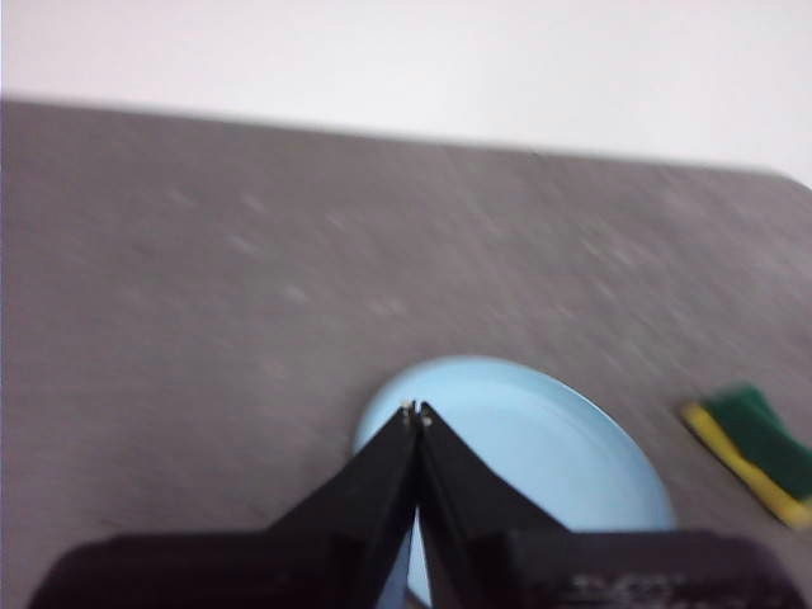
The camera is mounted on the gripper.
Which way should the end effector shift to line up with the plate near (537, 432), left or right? Right.
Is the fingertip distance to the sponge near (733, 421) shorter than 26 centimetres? No.
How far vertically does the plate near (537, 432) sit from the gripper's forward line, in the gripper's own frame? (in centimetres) 16.2 centimetres down.
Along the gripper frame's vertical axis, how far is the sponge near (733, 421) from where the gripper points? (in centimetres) 17.0 centimetres down.
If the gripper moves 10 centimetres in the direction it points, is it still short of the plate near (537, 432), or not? Yes.
